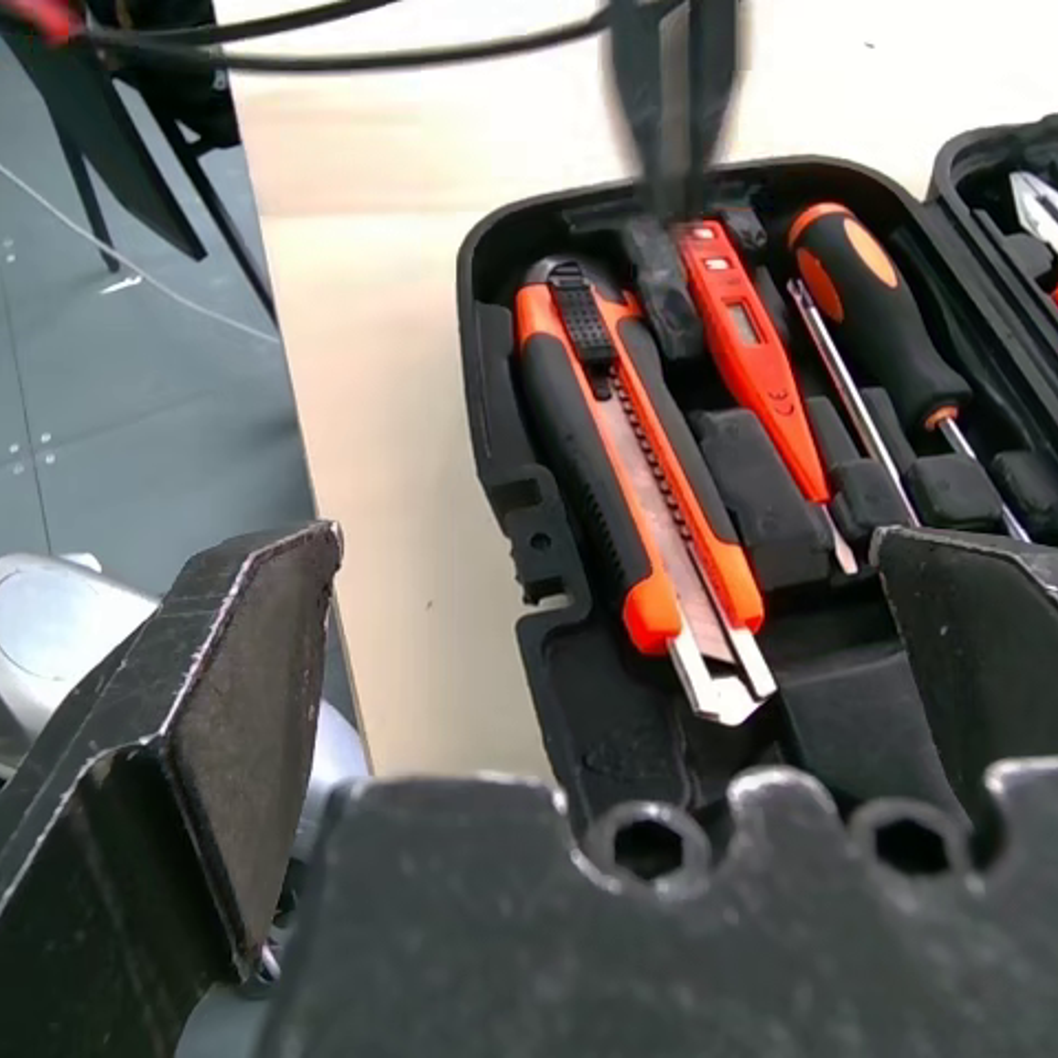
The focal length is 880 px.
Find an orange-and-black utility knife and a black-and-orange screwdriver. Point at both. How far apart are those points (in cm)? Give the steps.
Orange-and-black utility knife: pixel (609, 424), depth: about 22.5 cm
Black-and-orange screwdriver: pixel (858, 287), depth: about 24.7 cm
Difference in the image plane: about 8.2 cm
Depth difference = 24.7 - 22.5 = 2.2 cm
Distance = sqrt(difference in the image plane^2 + depth difference^2) = sqrt(8.2^2 + 2.2^2) = 8.5 cm
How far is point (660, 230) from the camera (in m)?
0.263
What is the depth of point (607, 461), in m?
0.211
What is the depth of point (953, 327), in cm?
24.1
